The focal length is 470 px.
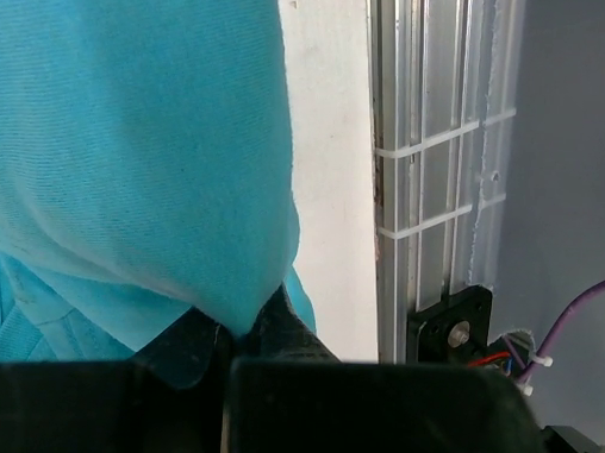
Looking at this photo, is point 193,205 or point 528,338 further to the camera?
point 528,338

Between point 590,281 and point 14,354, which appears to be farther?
point 590,281

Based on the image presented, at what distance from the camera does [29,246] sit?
0.338 feet

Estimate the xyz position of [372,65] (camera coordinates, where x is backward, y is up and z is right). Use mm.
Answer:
(-220, 75, 32)

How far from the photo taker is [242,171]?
9.0 centimetres

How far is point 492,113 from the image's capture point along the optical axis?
277mm

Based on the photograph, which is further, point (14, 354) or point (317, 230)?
point (317, 230)

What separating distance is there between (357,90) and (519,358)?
290 mm

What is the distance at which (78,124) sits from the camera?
0.081 meters

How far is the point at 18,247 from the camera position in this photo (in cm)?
10.5

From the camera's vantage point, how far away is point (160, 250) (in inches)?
3.56

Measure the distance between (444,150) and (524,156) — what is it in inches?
2.92

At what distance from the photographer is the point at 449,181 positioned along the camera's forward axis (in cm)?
27.9

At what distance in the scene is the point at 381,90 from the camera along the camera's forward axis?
229mm

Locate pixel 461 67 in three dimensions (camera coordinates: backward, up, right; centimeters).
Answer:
(-25.3, 8.4, 8.3)

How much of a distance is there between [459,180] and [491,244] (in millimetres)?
65

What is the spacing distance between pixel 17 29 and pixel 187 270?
5.2 centimetres

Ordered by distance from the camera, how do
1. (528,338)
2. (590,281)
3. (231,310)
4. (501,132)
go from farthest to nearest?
1. (590,281)
2. (528,338)
3. (501,132)
4. (231,310)

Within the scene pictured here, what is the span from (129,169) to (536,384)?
0.457 metres

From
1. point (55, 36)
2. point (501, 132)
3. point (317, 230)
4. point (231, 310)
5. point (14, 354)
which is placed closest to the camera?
point (55, 36)

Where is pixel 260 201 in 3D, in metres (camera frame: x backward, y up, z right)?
(-0.095, 0.005, -0.009)

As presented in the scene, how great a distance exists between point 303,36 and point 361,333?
169mm

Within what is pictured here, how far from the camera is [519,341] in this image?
0.389 meters
